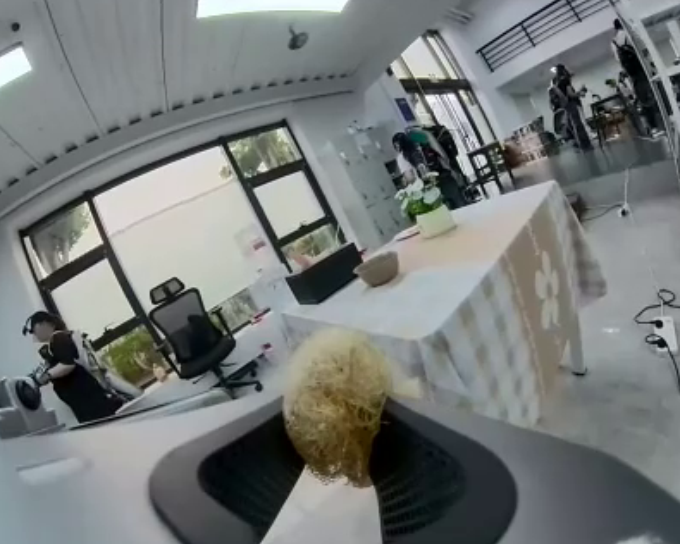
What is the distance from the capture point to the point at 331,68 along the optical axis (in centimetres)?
296.5

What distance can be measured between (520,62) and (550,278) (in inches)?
216.51

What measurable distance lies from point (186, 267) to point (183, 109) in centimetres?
176.4

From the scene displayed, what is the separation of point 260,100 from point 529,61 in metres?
4.689

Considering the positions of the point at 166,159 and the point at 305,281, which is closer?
the point at 305,281

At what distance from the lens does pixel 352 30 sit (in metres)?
2.303

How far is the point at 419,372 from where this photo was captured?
321 millimetres

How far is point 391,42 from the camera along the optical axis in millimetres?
2610

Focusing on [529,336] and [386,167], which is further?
[386,167]

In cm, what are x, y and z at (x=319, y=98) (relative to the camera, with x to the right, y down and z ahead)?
(-29.3, -243.1, 323.7)

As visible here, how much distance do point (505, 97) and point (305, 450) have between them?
6464mm

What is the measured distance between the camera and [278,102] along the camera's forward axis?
2.891 m

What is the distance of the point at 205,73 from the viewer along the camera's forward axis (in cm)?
200.7

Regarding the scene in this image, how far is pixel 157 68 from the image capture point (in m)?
1.600

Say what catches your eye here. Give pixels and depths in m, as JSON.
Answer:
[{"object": "scrubber", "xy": [333, 412], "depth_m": 0.083}]

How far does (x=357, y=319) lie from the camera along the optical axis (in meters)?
0.467

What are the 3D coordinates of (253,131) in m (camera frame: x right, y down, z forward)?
(-1.128, -1.836, 3.059)

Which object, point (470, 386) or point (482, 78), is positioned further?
point (482, 78)
